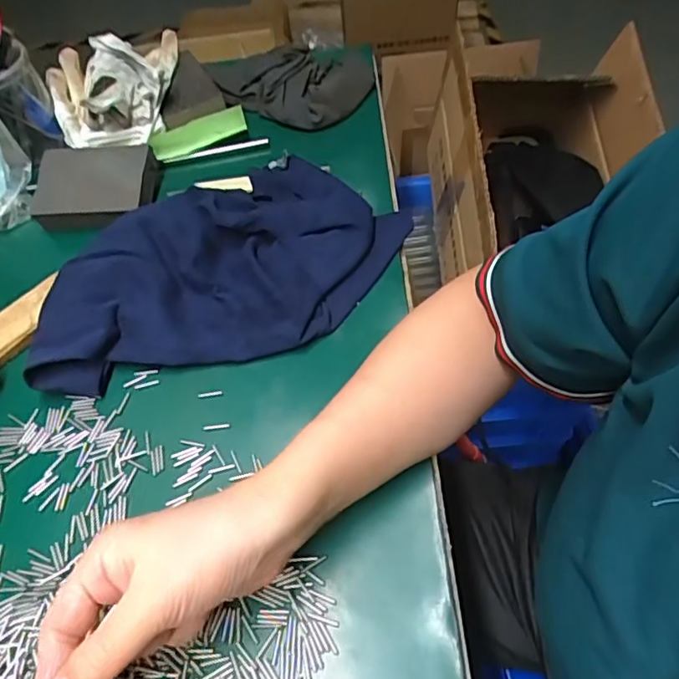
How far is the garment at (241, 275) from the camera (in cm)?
44.5
